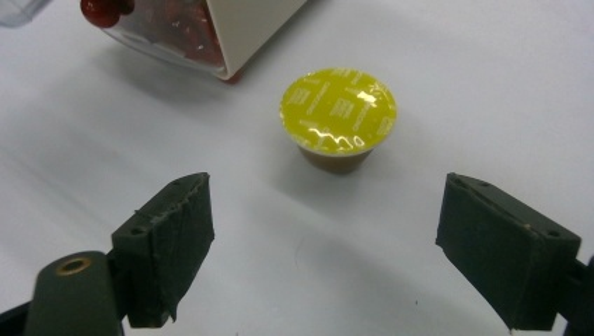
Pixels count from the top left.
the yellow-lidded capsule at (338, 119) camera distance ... 0.134 m
